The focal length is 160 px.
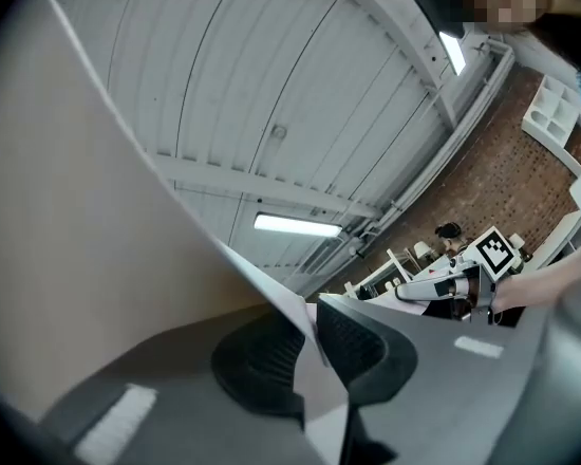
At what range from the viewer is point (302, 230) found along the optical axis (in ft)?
6.53

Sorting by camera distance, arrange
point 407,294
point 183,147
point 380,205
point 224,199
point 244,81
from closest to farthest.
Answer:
point 407,294 → point 244,81 → point 183,147 → point 224,199 → point 380,205

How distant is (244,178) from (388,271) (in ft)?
8.10

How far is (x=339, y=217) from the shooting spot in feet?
8.39

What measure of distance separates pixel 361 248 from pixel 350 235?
48.6 cm

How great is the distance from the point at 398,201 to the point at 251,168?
7.209 ft

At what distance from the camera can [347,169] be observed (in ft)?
6.30

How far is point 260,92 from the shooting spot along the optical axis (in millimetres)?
1049

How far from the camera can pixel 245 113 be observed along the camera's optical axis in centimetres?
116.4

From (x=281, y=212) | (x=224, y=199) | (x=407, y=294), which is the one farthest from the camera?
(x=281, y=212)

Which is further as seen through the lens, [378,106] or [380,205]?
[380,205]

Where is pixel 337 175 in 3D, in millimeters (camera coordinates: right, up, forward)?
(616, 748, 1964)

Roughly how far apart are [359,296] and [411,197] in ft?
5.97

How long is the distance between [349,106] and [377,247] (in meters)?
2.55

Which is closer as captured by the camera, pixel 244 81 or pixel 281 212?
pixel 244 81

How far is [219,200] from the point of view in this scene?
181.8 cm

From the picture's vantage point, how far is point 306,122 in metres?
1.34

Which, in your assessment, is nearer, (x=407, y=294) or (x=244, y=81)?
(x=407, y=294)

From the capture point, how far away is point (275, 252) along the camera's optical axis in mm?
2961

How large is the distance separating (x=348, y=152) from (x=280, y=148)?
84.2cm

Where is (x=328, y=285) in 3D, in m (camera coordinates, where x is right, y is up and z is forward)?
(0.978, -1.437, 4.094)

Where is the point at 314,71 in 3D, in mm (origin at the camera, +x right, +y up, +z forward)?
(170, 1378, 972)

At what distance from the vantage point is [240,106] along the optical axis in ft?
3.62
